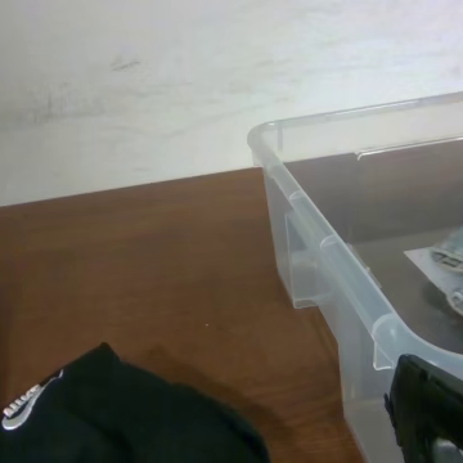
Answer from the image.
find the forward offset of the white logo from the fingertips along the gripper's axis
Answer in a sentence.

That'd be 9.5 centimetres.

find the forward offset of the black garment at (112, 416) from the fingertips along the gripper's axis
Answer in a sentence.

That'd be 9.7 centimetres.

find the forward offset of the container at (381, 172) from the fingertips along the gripper's axis
Answer in a sentence.

That'd be 28.1 centimetres.

